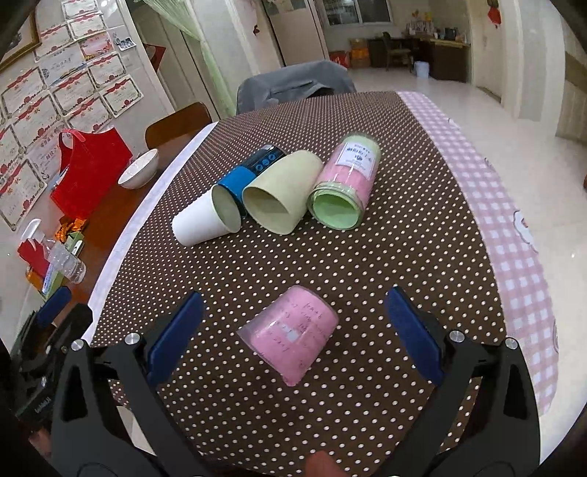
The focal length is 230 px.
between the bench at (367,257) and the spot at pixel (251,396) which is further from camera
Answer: Checking the bench at (367,257) against the spot at pixel (251,396), the farther from the camera turns out to be the bench at (367,257).
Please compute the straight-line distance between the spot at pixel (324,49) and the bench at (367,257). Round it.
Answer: In the real scene, the spot at pixel (324,49) and the bench at (367,257) are separated by 382cm, point to point.
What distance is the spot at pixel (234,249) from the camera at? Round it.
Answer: In camera coordinates, the spot at pixel (234,249) has a depth of 30cm.
